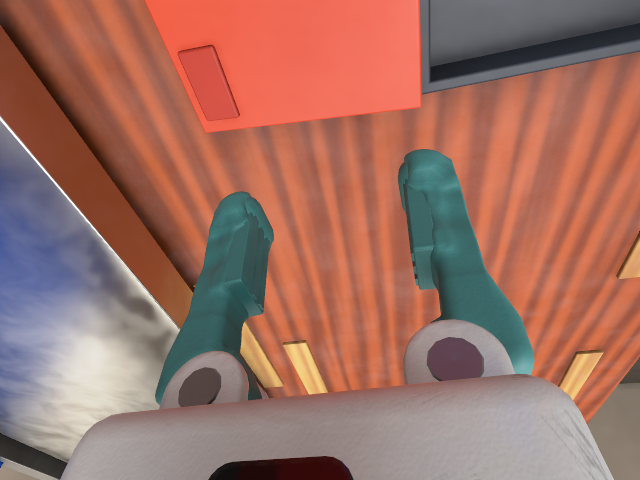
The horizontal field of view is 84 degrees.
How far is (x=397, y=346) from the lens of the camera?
52.6 centimetres

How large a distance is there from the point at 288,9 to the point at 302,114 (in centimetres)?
6.2

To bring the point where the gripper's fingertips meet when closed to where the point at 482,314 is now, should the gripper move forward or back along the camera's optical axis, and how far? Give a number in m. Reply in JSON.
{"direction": "back", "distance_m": 0.053}

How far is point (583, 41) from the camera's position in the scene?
0.757 feet

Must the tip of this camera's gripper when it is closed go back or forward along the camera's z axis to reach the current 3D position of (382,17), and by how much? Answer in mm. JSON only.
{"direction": "forward", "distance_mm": 74}

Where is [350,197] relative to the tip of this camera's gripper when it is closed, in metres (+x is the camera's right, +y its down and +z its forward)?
(0.026, -0.028, 0.221)

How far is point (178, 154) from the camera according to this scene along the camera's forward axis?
31.5cm

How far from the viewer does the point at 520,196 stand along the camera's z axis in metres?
0.339

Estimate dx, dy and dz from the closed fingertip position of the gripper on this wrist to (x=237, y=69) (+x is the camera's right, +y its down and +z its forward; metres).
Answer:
(-0.058, -0.098, 0.110)

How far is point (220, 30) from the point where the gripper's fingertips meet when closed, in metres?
0.163

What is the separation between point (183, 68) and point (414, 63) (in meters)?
0.151

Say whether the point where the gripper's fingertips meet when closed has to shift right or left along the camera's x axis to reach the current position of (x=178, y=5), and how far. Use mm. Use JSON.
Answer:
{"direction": "left", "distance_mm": 88}

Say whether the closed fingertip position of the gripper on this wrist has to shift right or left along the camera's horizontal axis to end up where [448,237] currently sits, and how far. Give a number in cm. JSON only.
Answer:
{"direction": "right", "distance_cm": 2.7}

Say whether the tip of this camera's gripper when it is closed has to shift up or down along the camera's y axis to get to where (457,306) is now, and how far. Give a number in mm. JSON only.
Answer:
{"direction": "down", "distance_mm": 27}

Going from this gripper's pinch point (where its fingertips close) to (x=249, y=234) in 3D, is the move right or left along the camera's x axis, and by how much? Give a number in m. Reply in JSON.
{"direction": "left", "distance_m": 0.025}

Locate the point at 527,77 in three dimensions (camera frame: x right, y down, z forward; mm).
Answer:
(155, -121, 265)

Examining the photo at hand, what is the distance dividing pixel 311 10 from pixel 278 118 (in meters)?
0.071

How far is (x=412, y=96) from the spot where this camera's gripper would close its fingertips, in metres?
0.138

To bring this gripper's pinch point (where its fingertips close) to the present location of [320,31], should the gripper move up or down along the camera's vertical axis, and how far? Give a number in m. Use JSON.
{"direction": "up", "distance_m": 0.108}

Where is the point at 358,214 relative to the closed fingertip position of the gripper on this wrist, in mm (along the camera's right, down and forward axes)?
(35, -12, 235)
